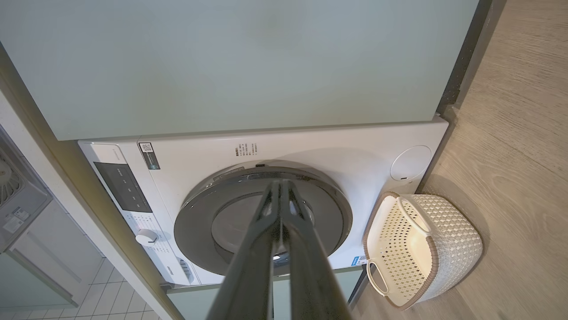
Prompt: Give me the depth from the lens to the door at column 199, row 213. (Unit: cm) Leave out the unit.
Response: 51.6

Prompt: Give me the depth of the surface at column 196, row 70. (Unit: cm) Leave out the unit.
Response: 36.3

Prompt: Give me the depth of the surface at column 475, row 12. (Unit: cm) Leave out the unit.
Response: 37.2

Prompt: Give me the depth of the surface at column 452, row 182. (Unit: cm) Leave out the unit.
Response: 53.2

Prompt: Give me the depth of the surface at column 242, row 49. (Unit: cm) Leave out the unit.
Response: 35.5

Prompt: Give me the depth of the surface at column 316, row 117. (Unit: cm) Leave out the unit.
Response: 44.4

